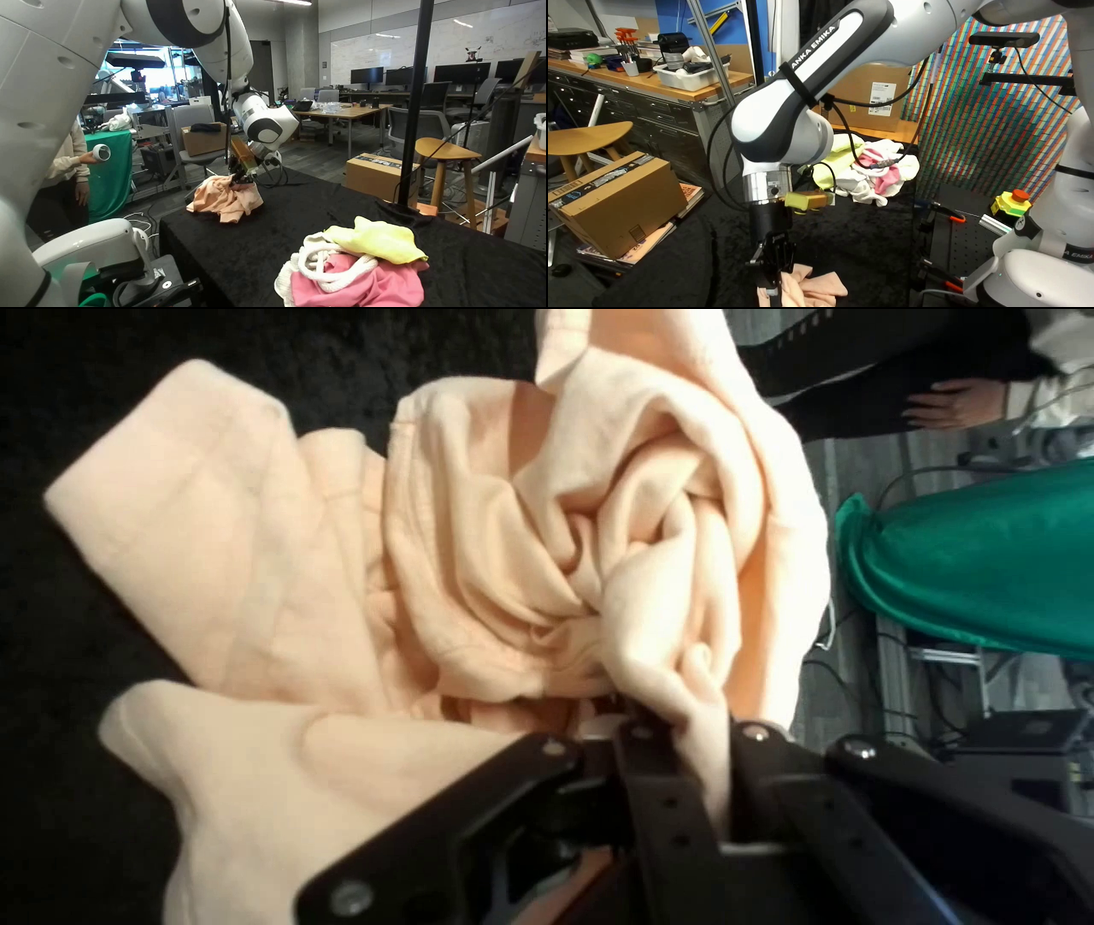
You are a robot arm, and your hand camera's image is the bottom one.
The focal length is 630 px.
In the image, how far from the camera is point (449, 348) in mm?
234

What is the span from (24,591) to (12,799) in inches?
1.92

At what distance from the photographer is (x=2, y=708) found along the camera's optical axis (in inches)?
5.75

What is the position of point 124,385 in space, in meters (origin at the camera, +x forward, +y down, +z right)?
(0.170, -0.064, -0.115)

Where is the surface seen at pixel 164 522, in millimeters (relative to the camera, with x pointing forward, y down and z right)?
(160, -25, -98)

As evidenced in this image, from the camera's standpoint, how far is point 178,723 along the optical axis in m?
0.15

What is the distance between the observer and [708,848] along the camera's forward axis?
88 mm

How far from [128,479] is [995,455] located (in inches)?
106.56

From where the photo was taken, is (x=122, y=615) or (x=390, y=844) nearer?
(x=390, y=844)

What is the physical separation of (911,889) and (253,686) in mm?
153

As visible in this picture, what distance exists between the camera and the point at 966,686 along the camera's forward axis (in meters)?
1.92

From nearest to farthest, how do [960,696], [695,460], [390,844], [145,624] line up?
[390,844], [695,460], [145,624], [960,696]

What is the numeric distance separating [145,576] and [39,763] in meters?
0.05

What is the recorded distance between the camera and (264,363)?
0.19 metres

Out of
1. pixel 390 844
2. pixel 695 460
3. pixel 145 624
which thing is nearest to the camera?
pixel 390 844

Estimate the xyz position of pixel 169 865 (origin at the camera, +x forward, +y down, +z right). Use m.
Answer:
(0.162, 0.063, -0.098)

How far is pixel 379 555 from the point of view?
7.02 inches

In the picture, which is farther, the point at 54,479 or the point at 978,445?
the point at 978,445

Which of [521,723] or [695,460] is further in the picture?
[521,723]

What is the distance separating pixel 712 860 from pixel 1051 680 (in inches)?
106.79

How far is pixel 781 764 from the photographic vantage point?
0.12m

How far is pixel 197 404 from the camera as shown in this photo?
0.542 ft

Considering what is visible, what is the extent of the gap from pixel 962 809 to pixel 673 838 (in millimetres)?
51
